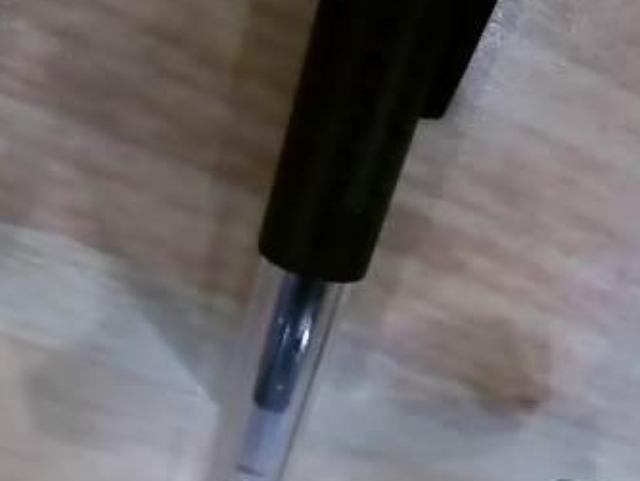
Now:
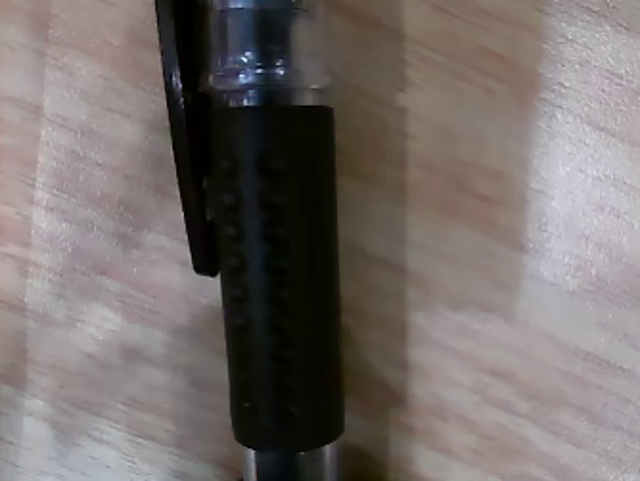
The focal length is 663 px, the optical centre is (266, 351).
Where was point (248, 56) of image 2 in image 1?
moved
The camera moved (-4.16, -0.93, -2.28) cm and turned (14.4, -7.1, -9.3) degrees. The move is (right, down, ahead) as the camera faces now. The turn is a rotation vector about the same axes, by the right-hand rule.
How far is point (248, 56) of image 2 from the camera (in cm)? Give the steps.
Same point in image 1: it moved, so can't triangulate
Depth by eye ≈ 9.2 cm
